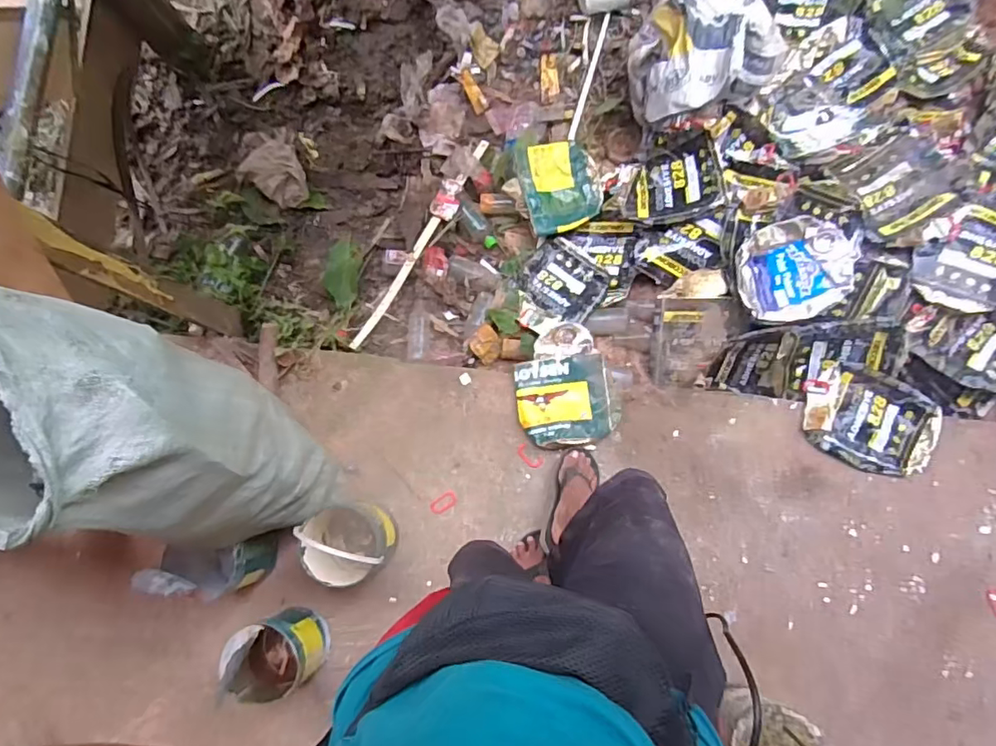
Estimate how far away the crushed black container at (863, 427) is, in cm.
128.6
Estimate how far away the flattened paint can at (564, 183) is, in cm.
150.8
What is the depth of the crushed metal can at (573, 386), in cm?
132.1
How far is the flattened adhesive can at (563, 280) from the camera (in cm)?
149.7
